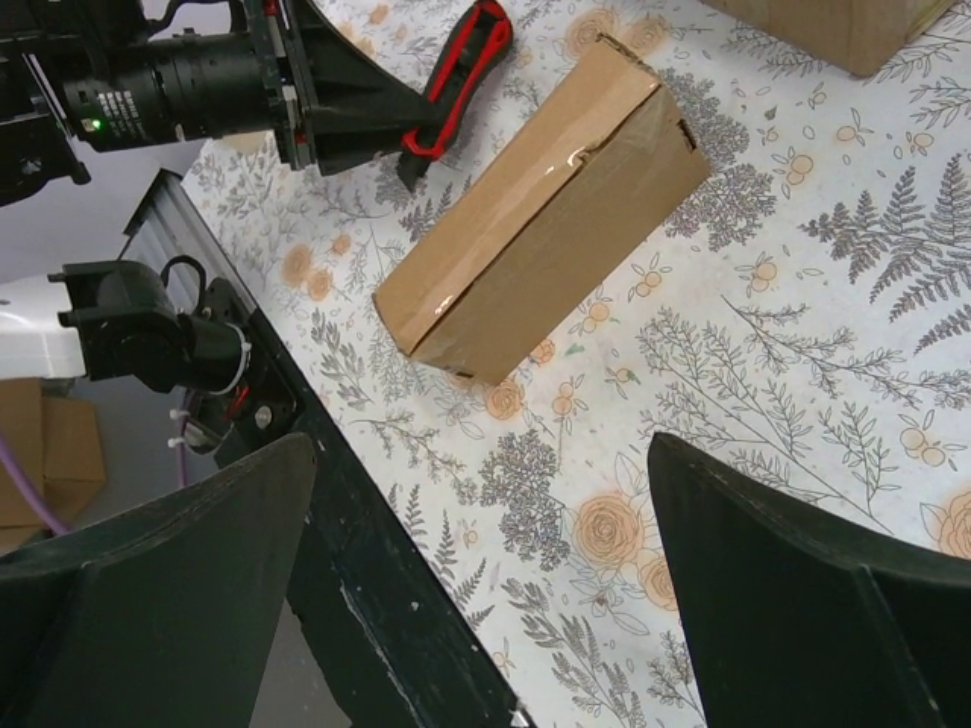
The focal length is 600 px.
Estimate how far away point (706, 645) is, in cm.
11.1
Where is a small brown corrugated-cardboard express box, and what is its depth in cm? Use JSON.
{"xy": [604, 160], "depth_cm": 27.9}
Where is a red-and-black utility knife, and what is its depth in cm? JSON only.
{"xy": [480, 41], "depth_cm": 41.4}
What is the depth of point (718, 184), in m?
0.34
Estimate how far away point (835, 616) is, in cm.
7.0
